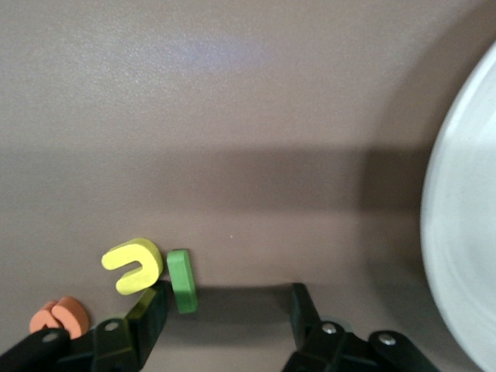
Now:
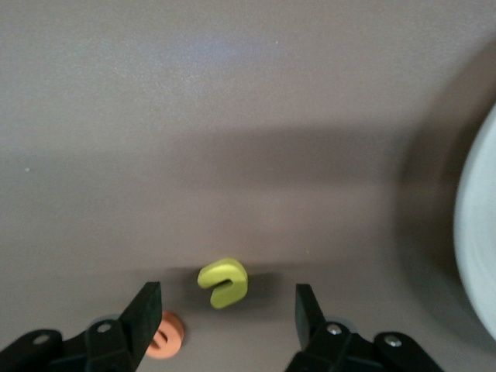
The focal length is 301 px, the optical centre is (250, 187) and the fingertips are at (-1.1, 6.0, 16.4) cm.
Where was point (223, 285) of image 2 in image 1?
[133, 270]
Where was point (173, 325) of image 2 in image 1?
[71, 311]
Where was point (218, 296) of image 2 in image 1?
[125, 281]
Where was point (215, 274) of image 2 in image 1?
[122, 255]
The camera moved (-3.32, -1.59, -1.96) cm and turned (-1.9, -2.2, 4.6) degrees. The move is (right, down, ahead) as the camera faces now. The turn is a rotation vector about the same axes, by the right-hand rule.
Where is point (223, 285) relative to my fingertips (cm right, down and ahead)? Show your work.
Match in image 1: (133, 270)
Lens distortion: small
With the camera's turn undone = (133, 270) rotated by (1.9, 2.2, -4.6) degrees = (154, 267)
Shift in x = 154 - 223 = -69 px
Pixels from centre = 154 - 250 = -96 px
Depth = (focal length * move right - pixels from centre * move ahead) / shift = (301 * (-3.32) - (-96) * (-1.96)) / (-69) = (-999.32 - 188.16) / (-69) = -1187.48 / (-69) = 17.2 cm
Right of the camera = (x - centre x) * depth / focal length = (223 - 250) * 17.2 / 301 = -1.5 cm
Down from the camera = (y - centre y) * depth / focal length = (285 - 187) * 17.2 / 301 = 5.6 cm
From the fingertips = (right, down, depth) - fingertips = (-1.5, 5.6, 17.2) - (-1.1, 6.0, 16.4) = (-0.4, -0.4, 0.8) cm
If I closed now, would that point be between the fingertips? maybe
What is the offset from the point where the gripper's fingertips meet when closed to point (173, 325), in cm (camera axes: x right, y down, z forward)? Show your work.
Match in image 1: (71, 311)
Lens distortion: small
With the camera's turn undone = (71, 311) rotated by (1.9, 2.2, -4.6) degrees = (98, 310)
Shift in x = 98 - 173 = -75 px
Pixels from centre = 98 - 250 = -152 px
Depth = (focal length * move right - pixels from centre * move ahead) / shift = (301 * (-3.32) - (-152) * (-1.96)) / (-75) = (-999.32 - 297.92) / (-75) = -1297.24 / (-75) = 17.3 cm
Right of the camera = (x - centre x) * depth / focal length = (173 - 250) * 17.3 / 301 = -4.4 cm
Down from the camera = (y - centre y) * depth / focal length = (325 - 187) * 17.3 / 301 = 7.9 cm
From the fingertips = (right, down, depth) - fingertips = (-4.4, 7.9, 17.3) - (-1.1, 6.0, 16.4) = (-3.3, 1.9, 0.9) cm
If I closed now, would that point be between the fingertips? no
